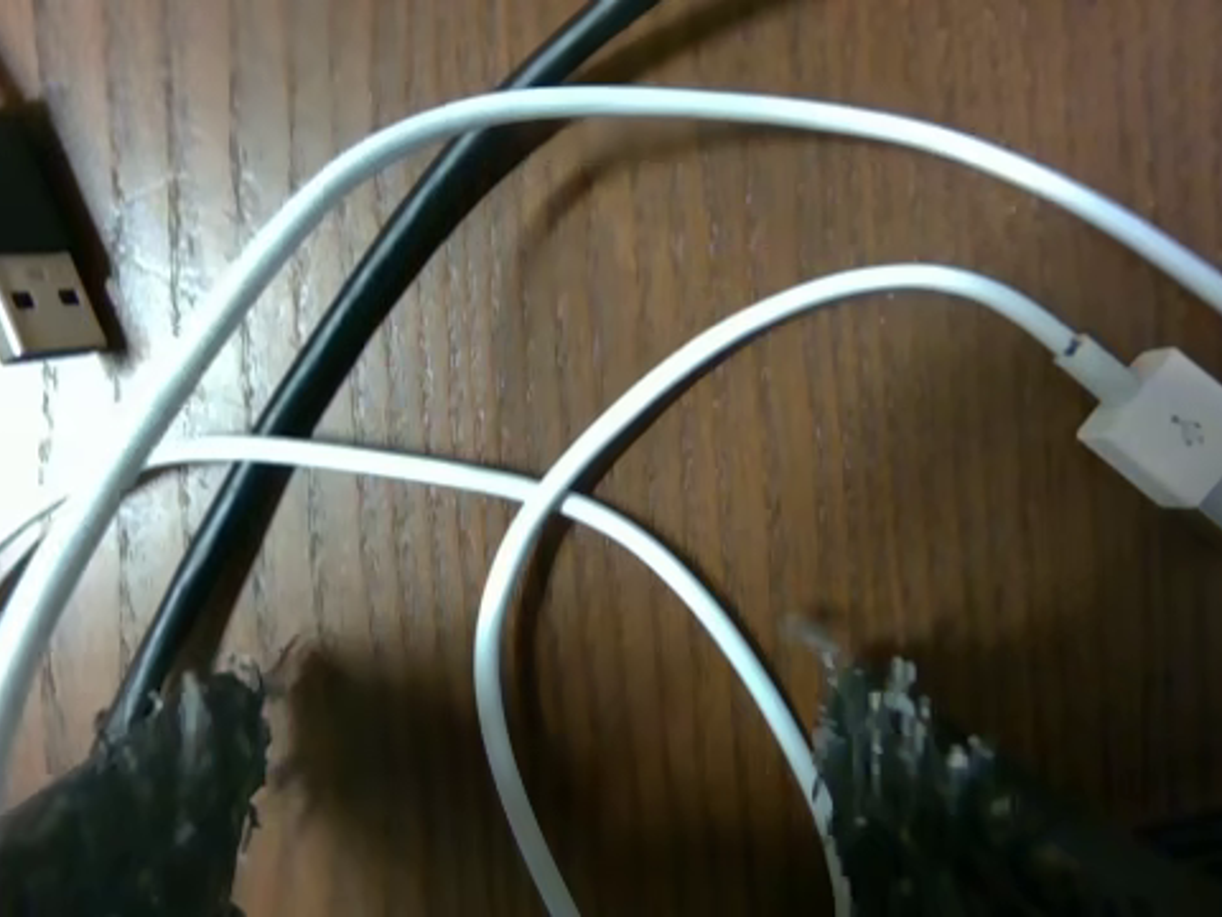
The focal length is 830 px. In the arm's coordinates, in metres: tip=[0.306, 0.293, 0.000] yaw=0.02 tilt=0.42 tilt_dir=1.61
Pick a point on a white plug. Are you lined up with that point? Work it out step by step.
White plug: pixel (1202, 459)
Spot straight below the gripper: (518, 734)
Gap right in the picture ≈ 0.079 m
Gap up in the picture ≈ 0.035 m
Picture right, in the arm's axes = (cos(yaw), sin(yaw)) = (cos(0.02), sin(0.02)) = (1.000, 0.020)
Picture up, in the arm's axes = (-sin(yaw), cos(yaw)) = (-0.020, 1.000)
Move = gap right * picture right + gap up * picture up = 0.079 * (1.000, 0.020) + 0.035 * (-0.020, 1.000) = (0.078, 0.037) m
Goal = tip + move = (0.306, 0.293) + (0.078, 0.037) = (0.384, 0.330) m
Distance to move = sqrt(0.078^2 + 0.037^2) = 0.086 m
Lined up (within 0.02 m)? 0.086 >= 0.02, so no
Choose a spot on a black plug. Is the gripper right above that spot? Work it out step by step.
Black plug: pixel (6, 217)
Spot straight below the gripper: (518, 734)
Gap right in the picture ≈ -0.060 m
Gap up in the picture ≈ 0.062 m
Picture right, in the arm's axes = (cos(yaw), sin(yaw)) = (cos(0.02), sin(0.02)) = (1.000, 0.020)
Picture up, in the arm's axes = (-sin(yaw), cos(yaw)) = (-0.020, 1.000)
Move = gap right * picture right + gap up * picture up = -0.060 * (1.000, 0.020) + 0.062 * (-0.020, 1.000) = (-0.061, 0.061) m
Goal = tip + move = (0.306, 0.293) + (-0.061, 0.061) = (0.245, 0.354) m
Distance to move = sqrt((-0.061)^2 + 0.061^2) = 0.086 m
Lined up (within 0.02 m)? 0.086 >= 0.02, so no
